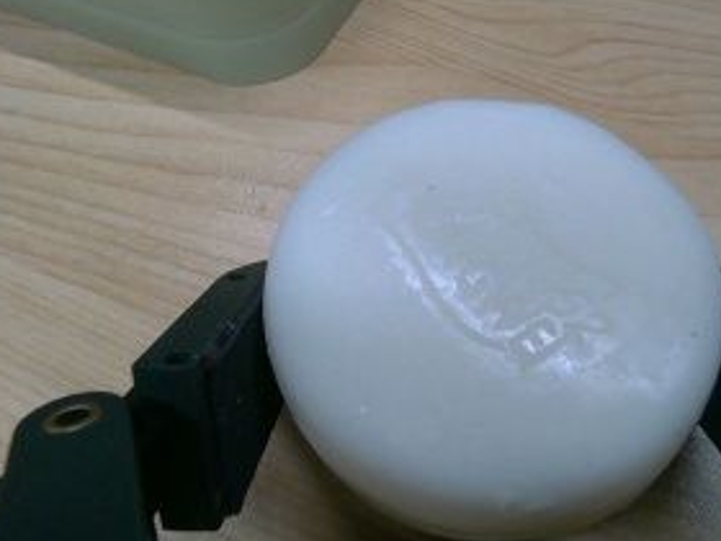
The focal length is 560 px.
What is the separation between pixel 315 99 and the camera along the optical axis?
142mm

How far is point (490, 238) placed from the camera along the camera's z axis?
0.071 metres

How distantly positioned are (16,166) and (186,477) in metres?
0.106

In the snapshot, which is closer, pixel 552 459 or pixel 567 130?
pixel 552 459

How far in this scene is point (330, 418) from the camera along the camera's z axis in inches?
2.67

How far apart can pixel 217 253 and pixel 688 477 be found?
0.101 meters

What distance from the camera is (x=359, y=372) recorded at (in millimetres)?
67

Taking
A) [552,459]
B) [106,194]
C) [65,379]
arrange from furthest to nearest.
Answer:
[106,194] > [65,379] > [552,459]

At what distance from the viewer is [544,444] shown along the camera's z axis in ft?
0.196

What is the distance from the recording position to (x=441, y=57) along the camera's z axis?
14.4 centimetres

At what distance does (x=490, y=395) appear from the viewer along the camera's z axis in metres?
0.063

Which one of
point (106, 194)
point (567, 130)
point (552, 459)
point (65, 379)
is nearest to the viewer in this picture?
point (552, 459)

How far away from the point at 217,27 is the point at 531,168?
0.088m

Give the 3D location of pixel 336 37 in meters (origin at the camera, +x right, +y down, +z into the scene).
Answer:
(-0.006, -0.062, 0.152)

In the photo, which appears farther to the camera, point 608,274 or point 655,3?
point 655,3

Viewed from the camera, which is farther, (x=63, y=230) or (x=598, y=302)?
(x=63, y=230)

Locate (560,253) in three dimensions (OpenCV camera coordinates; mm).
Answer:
(25, -2, 69)

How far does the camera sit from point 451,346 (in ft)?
0.215

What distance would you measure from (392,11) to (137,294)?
0.099 m

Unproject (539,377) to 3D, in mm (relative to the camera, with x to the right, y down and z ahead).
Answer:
(21, 12, 62)

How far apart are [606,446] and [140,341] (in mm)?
91

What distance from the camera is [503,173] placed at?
0.075 meters
